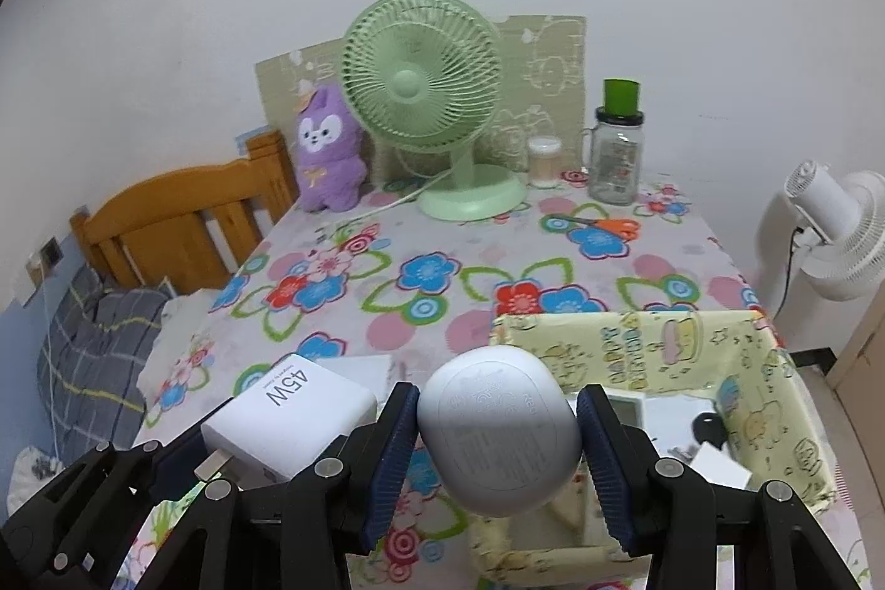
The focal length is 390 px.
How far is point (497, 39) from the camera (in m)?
0.361
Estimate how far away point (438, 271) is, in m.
0.462
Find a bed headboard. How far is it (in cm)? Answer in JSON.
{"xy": [182, 223], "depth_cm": 69.5}
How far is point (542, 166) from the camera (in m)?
0.600
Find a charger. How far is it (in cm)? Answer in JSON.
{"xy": [292, 419], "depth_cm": 11.7}
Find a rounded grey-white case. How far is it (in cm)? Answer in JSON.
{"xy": [502, 437], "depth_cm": 10.3}
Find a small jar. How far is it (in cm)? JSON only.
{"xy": [543, 160], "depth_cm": 59.2}
